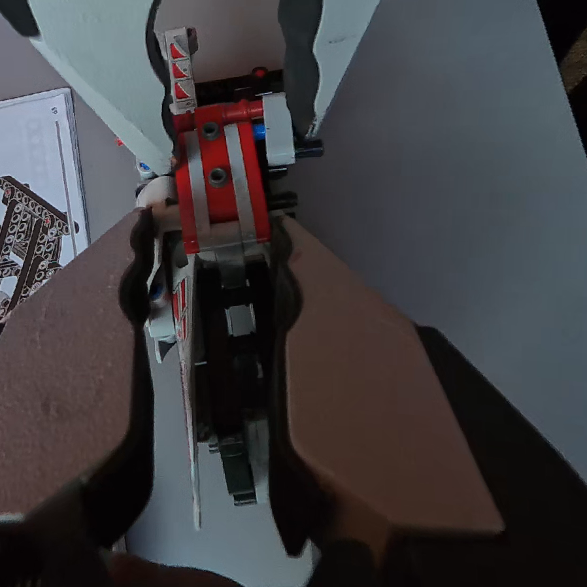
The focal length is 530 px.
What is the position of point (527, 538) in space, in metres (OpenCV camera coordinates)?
(0.026, 0.028, 0.068)

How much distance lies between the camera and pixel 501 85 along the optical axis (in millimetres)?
267

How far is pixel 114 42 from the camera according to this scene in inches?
3.83

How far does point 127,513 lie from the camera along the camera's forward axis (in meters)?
0.074

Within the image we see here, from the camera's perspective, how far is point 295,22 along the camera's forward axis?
120mm

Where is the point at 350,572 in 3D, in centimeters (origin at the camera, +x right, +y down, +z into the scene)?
(0.5, 3.0, 6.1)

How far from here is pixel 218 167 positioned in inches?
5.80

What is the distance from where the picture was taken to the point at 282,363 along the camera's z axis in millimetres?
87

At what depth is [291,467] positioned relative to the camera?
73 mm

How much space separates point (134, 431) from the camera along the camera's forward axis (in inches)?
2.86

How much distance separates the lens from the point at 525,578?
0.064 m
